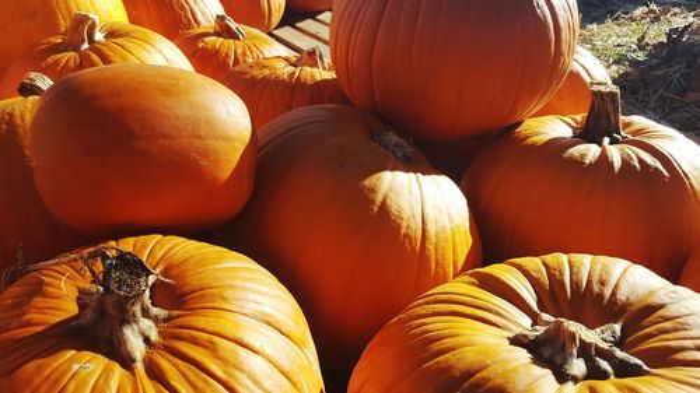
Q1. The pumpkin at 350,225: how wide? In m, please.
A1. 0.272 m, roughly.

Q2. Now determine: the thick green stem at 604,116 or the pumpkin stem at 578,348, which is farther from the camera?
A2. The thick green stem is further.

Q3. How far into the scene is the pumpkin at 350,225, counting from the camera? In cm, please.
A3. It's roughly 139.0 cm from the lens.

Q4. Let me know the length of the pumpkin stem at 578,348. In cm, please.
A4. Around 13.4 cm, longest side.

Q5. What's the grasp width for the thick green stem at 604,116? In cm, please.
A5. Best guess: 4.2 cm.

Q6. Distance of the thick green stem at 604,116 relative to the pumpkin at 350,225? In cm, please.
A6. Approximately 39.0 cm.

